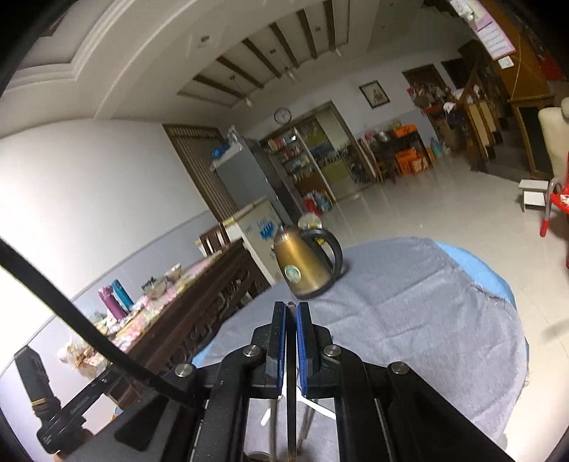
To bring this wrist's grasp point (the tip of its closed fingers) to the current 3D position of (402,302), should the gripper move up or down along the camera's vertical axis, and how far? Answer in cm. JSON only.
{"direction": "down", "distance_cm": 7.6}

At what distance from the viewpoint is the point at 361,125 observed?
12.546 ft

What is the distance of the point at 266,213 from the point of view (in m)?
2.564

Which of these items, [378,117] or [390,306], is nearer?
[390,306]

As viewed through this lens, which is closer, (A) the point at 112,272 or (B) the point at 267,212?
(A) the point at 112,272

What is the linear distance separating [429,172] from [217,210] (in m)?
3.426

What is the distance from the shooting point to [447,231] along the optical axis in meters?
1.471

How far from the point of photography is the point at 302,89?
3688 mm

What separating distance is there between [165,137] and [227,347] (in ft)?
9.301

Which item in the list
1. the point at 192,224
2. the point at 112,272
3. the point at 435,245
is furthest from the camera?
the point at 192,224

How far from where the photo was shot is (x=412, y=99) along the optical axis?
10.624 feet

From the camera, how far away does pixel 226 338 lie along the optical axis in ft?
2.235

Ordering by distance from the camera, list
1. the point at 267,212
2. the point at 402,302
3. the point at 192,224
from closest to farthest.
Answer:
1. the point at 402,302
2. the point at 192,224
3. the point at 267,212

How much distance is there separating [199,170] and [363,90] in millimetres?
3665

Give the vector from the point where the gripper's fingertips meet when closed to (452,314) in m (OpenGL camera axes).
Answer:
(0.303, -0.082, -0.179)

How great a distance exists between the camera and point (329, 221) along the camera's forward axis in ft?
11.501

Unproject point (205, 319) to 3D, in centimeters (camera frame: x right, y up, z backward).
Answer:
(-31.5, -26.0, -75.7)

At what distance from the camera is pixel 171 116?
238.2 cm

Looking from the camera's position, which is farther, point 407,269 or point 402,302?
point 407,269

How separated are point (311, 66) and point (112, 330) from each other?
184.17 inches

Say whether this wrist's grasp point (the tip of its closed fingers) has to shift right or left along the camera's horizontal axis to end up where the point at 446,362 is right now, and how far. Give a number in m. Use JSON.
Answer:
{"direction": "right", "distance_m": 0.246}

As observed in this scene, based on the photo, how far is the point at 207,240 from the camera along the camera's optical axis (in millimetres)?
1721

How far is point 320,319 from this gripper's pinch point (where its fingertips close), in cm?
43.7

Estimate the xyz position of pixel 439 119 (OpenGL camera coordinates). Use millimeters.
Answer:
(3211, 2810, -3196)

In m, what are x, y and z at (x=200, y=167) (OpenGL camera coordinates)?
(-1.257, 1.179, -2.776)

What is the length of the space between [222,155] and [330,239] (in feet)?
9.525

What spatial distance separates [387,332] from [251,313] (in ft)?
1.668
